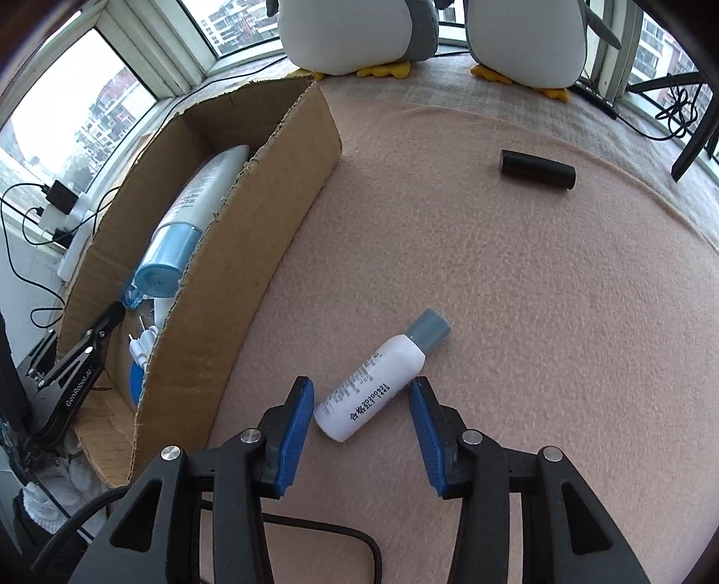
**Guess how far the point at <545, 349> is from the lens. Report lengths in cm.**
11.5 centimeters

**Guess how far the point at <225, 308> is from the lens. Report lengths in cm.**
12.2 centimeters

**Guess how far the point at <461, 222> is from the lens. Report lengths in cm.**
14.3 centimeters

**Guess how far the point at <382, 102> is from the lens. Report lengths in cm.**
18.8 centimeters

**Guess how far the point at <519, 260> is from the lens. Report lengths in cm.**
13.0 centimeters

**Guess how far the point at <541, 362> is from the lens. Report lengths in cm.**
11.4 centimeters

